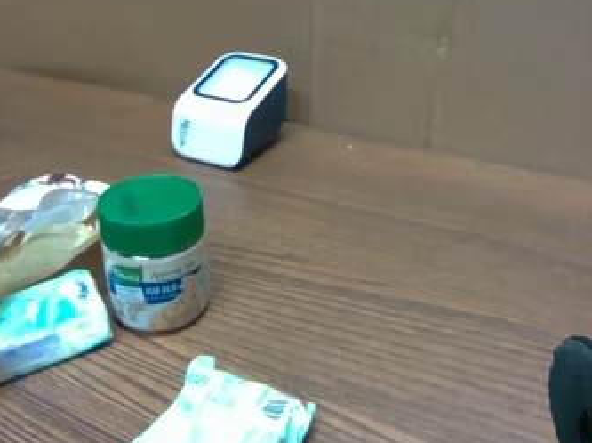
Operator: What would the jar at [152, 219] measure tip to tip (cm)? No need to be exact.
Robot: Roughly 10 cm.
